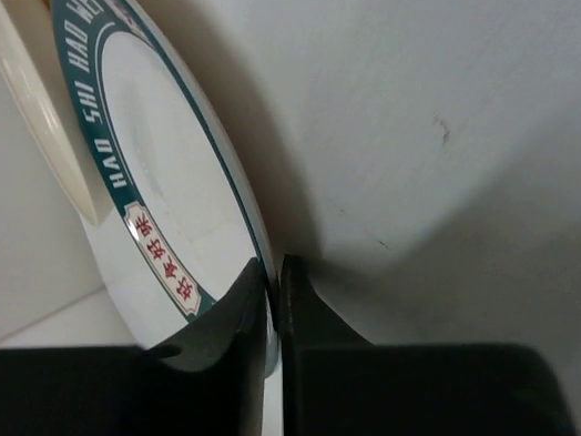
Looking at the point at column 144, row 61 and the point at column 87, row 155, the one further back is the point at column 87, row 155.
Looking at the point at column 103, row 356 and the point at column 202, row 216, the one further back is the point at column 202, row 216.
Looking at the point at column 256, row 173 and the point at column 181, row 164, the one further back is the point at column 181, row 164.
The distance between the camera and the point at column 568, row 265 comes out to 7 centimeters.
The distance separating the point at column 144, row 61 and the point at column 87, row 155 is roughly 12 centimeters.
